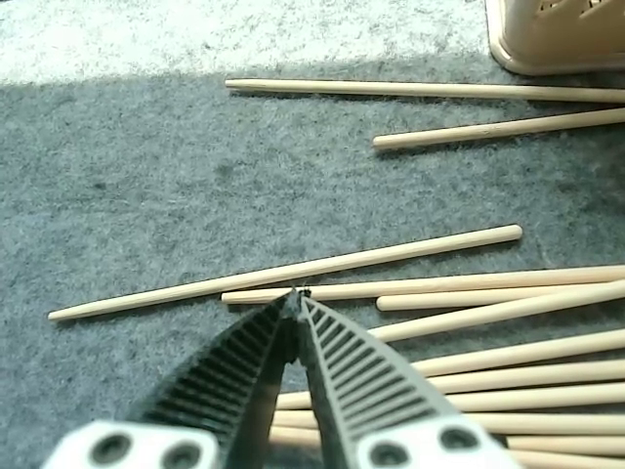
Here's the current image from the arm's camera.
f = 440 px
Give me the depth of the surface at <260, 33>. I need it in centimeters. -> 23.4 cm or so.
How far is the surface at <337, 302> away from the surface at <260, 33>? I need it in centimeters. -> Roughly 15.1 cm in a straight line.
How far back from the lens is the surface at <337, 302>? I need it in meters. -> Looks like 0.170 m.
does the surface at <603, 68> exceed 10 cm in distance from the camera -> yes
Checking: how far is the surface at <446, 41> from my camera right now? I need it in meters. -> Roughly 0.210 m from the viewpoint.
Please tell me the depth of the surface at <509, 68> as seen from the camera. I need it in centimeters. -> I'd estimate 19.7 cm.
